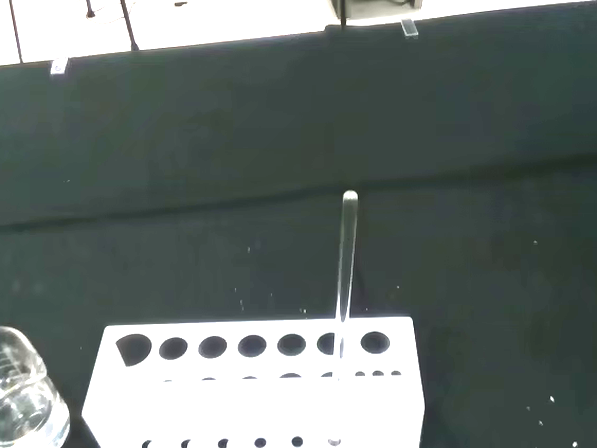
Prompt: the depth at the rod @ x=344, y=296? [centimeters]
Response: About 38.4 cm

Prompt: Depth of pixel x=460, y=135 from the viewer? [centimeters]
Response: About 76.1 cm

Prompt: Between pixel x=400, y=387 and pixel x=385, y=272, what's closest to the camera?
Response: Pixel x=400, y=387

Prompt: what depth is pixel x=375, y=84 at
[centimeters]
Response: About 84.4 cm

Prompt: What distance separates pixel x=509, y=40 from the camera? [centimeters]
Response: About 90.2 cm

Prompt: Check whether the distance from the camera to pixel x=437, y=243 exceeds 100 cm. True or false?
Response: False

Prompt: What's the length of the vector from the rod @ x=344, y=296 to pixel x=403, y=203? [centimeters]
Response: About 31.9 cm

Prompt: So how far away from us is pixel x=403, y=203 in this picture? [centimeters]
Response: About 68.5 cm

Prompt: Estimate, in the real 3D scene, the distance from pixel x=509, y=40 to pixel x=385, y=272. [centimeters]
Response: About 46.3 cm

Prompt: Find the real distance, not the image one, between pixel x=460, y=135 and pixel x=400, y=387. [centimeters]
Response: About 40.8 cm

